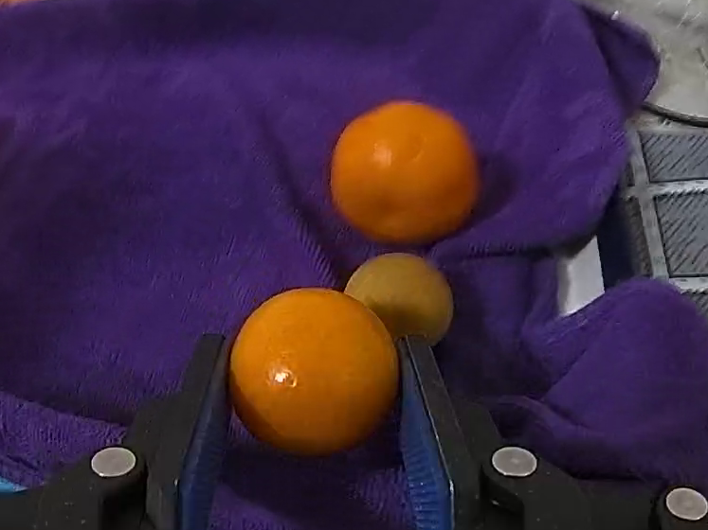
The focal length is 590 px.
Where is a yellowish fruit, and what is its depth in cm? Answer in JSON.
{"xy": [402, 296], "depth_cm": 13.8}
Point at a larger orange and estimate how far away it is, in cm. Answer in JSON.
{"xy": [404, 171], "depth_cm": 15.3}
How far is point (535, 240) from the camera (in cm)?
15.5
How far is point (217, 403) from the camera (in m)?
0.099
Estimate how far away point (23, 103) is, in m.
0.262
